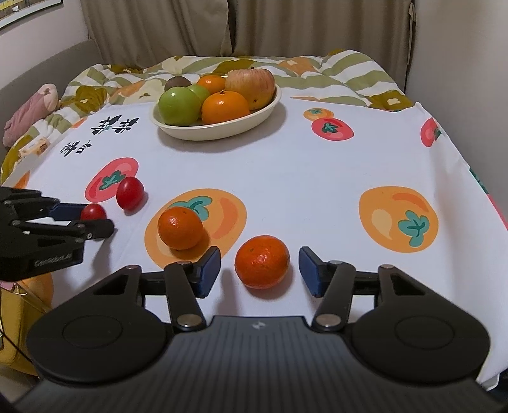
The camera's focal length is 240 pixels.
<question>How wide does the hand have to open to take the mandarin @ column 262, row 261, in inches?</question>
<answer>About 1.4 in, judging by the image.</answer>
<question>Who's farther from the camera here, the mandarin @ column 262, row 261 or the tomato @ column 129, row 191?</question>
<answer>The farther one is the tomato.</answer>
